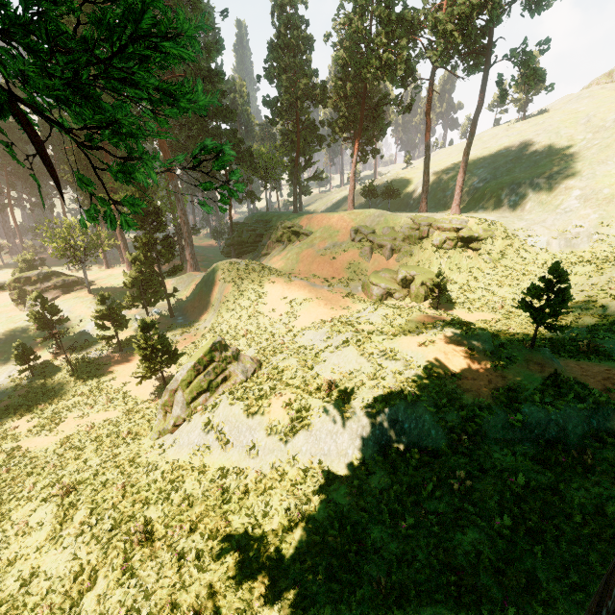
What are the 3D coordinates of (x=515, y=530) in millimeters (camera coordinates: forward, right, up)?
(7695, 5206, -5591)

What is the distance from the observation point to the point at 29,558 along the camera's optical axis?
11258mm

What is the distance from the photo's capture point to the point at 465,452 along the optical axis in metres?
10.1

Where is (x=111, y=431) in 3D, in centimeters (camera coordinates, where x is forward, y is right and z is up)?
(1902, -1209, -770)

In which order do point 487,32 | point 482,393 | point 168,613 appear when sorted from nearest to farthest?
point 168,613 < point 482,393 < point 487,32

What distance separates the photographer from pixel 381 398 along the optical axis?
11.6m

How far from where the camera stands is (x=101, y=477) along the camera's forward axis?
1417cm

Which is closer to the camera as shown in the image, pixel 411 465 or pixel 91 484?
pixel 411 465

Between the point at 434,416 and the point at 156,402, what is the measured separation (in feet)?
63.4

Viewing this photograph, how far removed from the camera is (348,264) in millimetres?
36500

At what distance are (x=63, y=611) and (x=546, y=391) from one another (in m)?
16.7

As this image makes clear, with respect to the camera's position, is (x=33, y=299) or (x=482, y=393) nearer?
(x=482, y=393)

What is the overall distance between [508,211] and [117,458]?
44.9m

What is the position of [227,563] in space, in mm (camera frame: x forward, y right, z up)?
(8914, -2326, -7424)

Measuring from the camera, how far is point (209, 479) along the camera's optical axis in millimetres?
12406

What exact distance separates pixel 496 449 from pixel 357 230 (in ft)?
106

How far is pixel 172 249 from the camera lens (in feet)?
117

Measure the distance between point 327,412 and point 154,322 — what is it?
606 inches

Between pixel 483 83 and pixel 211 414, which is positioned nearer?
pixel 211 414

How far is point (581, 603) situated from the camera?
6312 mm

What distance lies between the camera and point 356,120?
147 feet

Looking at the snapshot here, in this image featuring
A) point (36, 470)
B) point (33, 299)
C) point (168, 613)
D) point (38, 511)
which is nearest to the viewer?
point (168, 613)

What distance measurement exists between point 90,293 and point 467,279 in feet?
154
